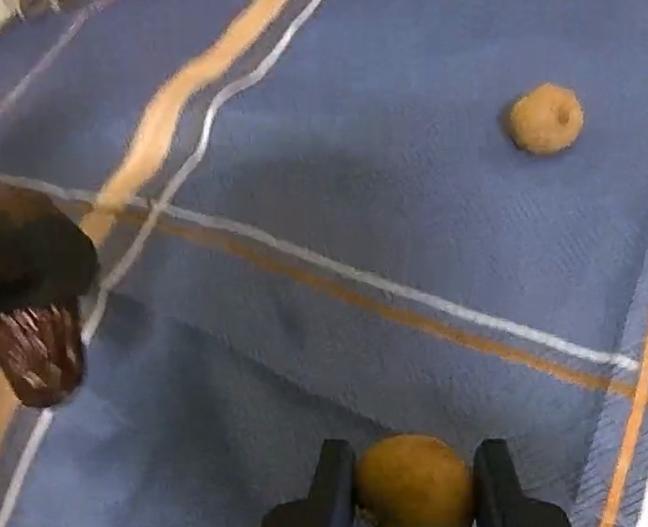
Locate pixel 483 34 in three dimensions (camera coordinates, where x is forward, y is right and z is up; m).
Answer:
(0.233, 0.068, 0.104)

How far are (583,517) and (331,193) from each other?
135 mm

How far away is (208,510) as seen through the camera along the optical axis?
14.9 centimetres

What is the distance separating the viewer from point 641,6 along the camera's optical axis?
8.59 inches

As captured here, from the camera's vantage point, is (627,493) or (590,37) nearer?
(627,493)

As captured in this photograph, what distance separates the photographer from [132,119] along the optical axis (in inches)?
10.89

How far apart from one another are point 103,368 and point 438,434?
11.9 centimetres

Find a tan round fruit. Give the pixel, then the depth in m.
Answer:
(544, 119), 0.178 m

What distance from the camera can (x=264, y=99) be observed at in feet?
0.81

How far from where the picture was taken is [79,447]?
0.18m

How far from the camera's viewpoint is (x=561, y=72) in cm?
20.5

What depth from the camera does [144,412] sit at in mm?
175

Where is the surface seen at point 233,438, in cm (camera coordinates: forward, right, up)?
(16.0, -2.7, -5.0)

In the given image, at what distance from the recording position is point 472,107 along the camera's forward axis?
20.7 cm

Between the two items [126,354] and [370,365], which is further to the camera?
[126,354]

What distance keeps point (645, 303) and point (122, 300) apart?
0.584 feet

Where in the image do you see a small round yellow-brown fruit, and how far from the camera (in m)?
(412, 491), 0.099 m

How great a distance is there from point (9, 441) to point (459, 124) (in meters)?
0.21

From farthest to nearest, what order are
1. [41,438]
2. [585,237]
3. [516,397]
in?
1. [41,438]
2. [585,237]
3. [516,397]
